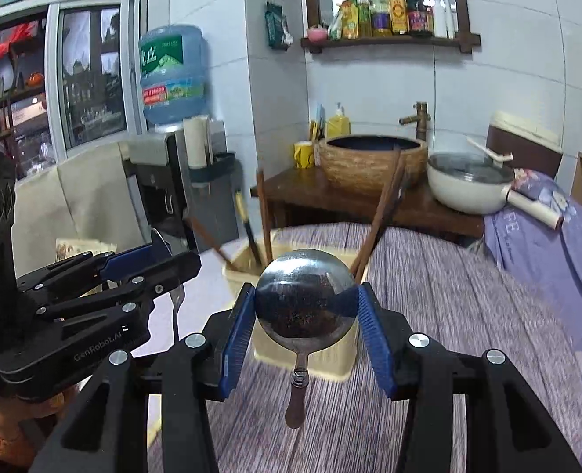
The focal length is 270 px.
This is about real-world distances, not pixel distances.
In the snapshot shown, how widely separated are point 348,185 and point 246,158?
42.5 centimetres

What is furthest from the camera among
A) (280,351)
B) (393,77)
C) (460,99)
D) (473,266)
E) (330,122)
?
(330,122)

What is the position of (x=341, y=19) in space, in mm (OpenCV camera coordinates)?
(195, -876, 825)

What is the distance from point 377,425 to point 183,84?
41.79 inches

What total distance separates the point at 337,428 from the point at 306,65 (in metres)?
1.316

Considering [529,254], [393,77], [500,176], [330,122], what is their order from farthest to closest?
[330,122]
[393,77]
[500,176]
[529,254]

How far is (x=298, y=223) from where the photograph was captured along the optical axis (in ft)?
3.367

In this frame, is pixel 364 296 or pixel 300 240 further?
pixel 300 240

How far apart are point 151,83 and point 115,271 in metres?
0.922

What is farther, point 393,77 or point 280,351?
point 393,77

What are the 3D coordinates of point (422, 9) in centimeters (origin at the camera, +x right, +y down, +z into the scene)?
(46.3, -80.9, 62.3)

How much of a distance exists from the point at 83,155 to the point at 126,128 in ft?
0.822

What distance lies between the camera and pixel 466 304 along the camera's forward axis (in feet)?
1.220

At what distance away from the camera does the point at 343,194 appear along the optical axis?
84.5 cm

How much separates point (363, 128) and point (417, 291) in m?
0.893

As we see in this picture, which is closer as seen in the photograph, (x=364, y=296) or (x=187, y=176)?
(x=364, y=296)

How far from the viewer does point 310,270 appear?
0.391 feet

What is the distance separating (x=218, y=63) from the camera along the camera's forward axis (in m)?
0.868

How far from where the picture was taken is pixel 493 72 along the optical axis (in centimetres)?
67.2

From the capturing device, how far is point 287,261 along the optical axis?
124 mm

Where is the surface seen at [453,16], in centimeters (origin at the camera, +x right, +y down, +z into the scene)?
(61.1, -83.1, 62.7)

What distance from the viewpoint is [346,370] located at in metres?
0.299

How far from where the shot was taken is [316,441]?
0.233 meters
